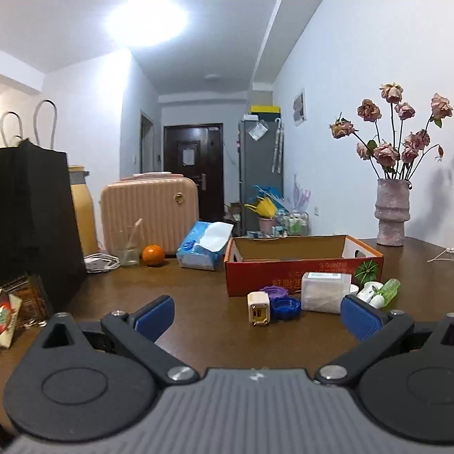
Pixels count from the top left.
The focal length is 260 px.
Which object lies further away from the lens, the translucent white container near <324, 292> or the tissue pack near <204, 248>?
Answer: the tissue pack
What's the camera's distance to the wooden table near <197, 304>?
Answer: 18.3 inches
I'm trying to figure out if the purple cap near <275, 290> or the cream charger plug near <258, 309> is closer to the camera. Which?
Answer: the cream charger plug
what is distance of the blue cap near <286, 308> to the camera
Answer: 16.1 inches
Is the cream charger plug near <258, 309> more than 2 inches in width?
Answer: no
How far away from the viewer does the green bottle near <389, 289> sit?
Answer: 17.1 inches
